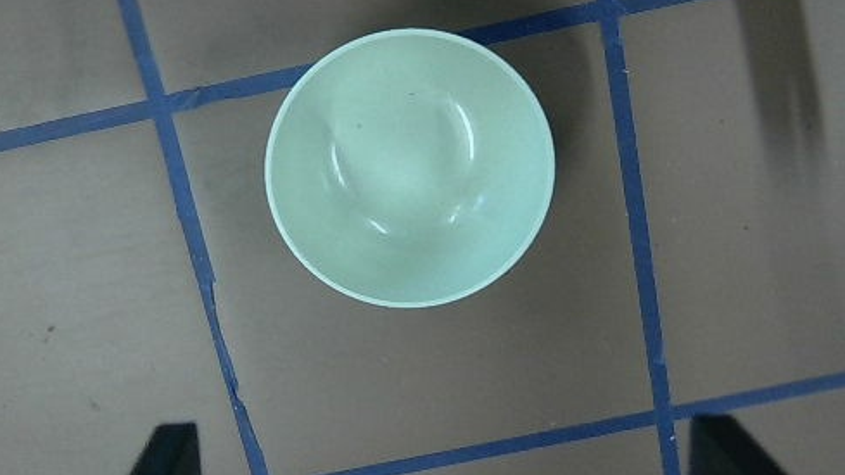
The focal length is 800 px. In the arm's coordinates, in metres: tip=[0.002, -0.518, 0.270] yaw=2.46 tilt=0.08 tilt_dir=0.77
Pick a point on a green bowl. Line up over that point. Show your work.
Green bowl: at (408, 154)
Going straight down, the gripper lands at: (409, 166)
Offset right in the picture ≈ -0.001 m
Offset up in the picture ≈ 0.006 m
Picture right, in the arm's axes = (cos(yaw), sin(yaw)) = (cos(2.46), sin(2.46)) = (-0.777, 0.630)
Picture up, in the arm's axes = (-sin(yaw), cos(yaw)) = (-0.630, -0.777)
Move = offset right × picture right + offset up × picture up = -0.001 × (-0.777, 0.630) + 0.006 × (-0.630, -0.777) = (-0.003, -0.005) m
New position = tip + move = (0.002, -0.518) + (-0.003, -0.005) = (-0.001, -0.523) m
Length of the move = √((-0.003)² + (-0.005)²) = 0.006 m
Lined up before moving (within 0.02 m)? 0.006 < 0.02, so yes
